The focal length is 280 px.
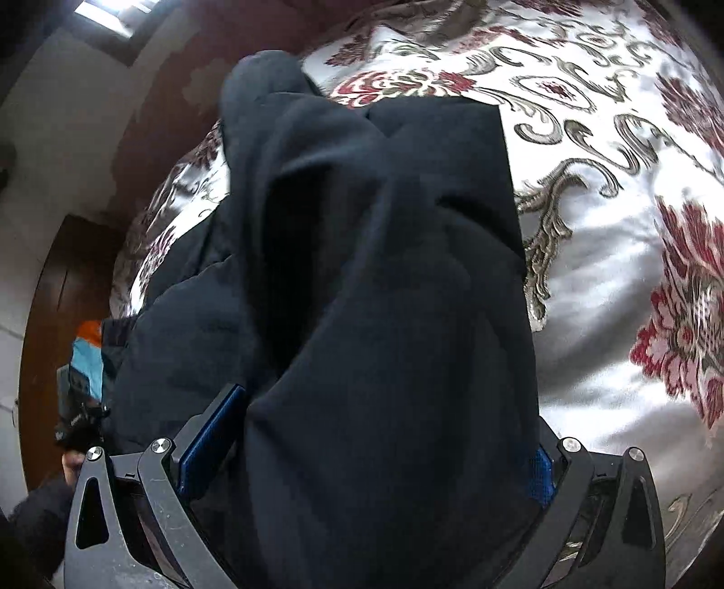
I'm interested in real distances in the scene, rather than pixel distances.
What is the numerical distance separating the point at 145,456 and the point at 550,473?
0.114 meters

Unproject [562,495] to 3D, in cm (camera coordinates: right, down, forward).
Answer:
(4.7, 4.5, 4.2)

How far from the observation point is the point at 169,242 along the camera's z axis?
363 mm

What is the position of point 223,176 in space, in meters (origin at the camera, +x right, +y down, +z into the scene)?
(-0.251, -0.234, 0.416)

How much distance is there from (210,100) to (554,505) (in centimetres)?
108.2

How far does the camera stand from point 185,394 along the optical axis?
105mm

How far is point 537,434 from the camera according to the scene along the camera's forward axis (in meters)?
0.068

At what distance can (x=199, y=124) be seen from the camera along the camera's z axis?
69.5 cm

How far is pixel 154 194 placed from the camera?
69.4 cm

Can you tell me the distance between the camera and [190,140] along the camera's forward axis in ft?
2.435

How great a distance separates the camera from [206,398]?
0.344 ft

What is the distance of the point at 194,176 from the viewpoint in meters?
0.552

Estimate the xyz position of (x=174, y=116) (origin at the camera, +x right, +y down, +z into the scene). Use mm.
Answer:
(-660, -663, 629)

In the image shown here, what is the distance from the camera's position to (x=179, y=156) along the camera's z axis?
0.787 m
